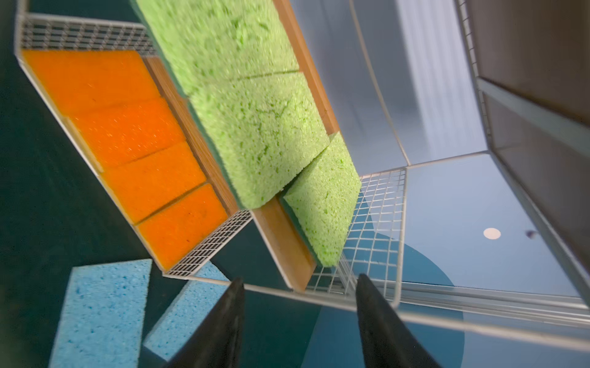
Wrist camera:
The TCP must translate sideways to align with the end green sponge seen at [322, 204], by 25 mm to the right.
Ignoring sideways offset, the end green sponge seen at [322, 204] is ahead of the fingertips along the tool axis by 85 mm.
